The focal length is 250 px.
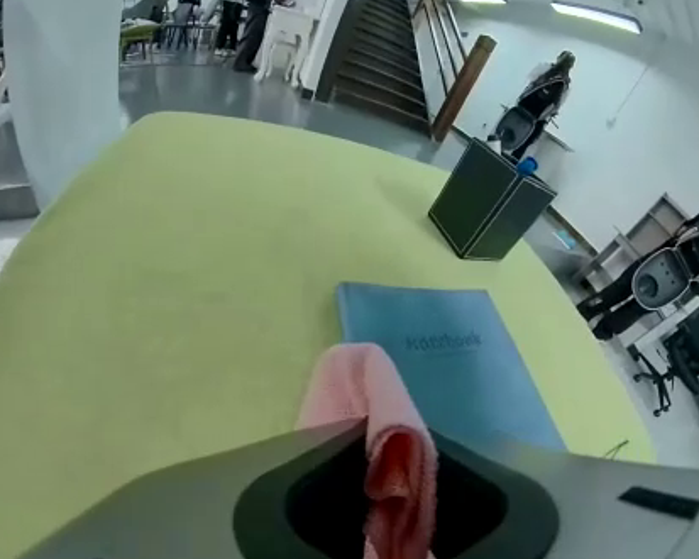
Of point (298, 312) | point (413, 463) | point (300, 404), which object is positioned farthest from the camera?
point (298, 312)

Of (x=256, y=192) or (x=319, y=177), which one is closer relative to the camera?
(x=256, y=192)

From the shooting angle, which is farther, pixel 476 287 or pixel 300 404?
pixel 476 287

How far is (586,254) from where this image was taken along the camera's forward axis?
190.6 cm

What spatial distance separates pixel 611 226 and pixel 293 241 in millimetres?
3185

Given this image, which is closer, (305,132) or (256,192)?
(256,192)

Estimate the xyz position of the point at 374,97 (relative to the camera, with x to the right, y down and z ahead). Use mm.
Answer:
(223, -1974, 2440)

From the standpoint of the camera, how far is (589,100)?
1795 millimetres

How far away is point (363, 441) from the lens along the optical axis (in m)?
0.084

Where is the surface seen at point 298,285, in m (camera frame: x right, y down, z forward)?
(-0.037, 0.004, 0.186)

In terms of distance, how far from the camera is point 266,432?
0.115 m

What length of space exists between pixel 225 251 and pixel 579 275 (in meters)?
2.991

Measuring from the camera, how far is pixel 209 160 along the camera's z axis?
0.858 ft

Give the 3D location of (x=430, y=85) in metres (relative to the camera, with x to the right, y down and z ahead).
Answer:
(0.957, -2.493, 2.713)

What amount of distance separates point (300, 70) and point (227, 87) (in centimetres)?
82.4

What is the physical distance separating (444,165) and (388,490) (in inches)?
98.13

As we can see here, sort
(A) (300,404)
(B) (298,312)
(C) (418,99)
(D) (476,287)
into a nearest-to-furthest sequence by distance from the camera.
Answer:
(A) (300,404), (B) (298,312), (D) (476,287), (C) (418,99)

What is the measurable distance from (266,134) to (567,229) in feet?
10.387

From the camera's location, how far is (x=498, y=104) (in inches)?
111.28

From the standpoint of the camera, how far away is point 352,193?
299 mm

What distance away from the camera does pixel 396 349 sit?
159mm

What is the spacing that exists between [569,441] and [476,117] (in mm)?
4297

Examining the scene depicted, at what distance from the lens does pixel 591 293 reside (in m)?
1.935
